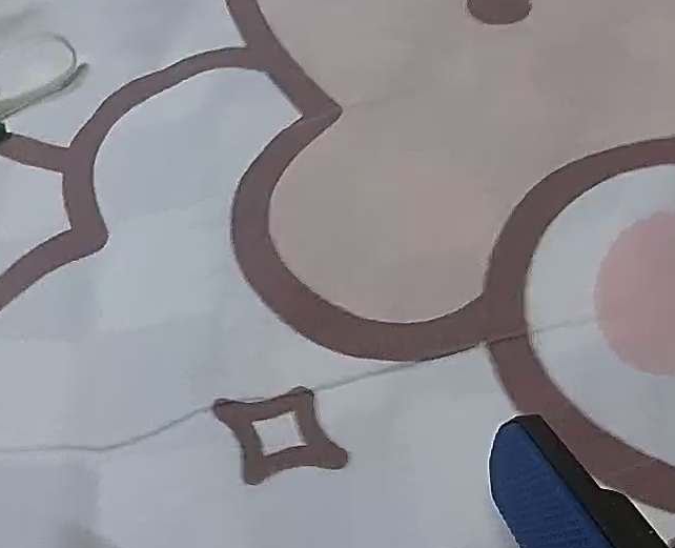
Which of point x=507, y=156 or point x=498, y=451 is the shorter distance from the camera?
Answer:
When point x=507, y=156 and point x=498, y=451 are compared by distance to the camera, the closer is point x=498, y=451.
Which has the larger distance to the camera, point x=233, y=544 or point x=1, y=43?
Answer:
From the camera's viewpoint, the farther of point x=233, y=544 and point x=1, y=43 is point x=1, y=43.
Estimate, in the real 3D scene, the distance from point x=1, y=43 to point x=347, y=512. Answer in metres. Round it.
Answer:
The real-world distance between point x=1, y=43 and point x=347, y=512 is approximately 0.23 m.
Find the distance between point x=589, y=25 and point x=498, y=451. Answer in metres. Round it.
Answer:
distance from point x=589, y=25 to point x=498, y=451 is roughly 0.16 m
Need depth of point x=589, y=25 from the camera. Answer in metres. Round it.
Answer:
Relative to the camera, point x=589, y=25 sits at a depth of 0.21 m.
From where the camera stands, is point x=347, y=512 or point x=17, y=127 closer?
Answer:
Depth-wise, of point x=347, y=512 and point x=17, y=127, the nearer is point x=347, y=512.
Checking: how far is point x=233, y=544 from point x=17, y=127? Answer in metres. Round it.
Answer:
The distance of point x=233, y=544 from point x=17, y=127 is about 0.17 m.
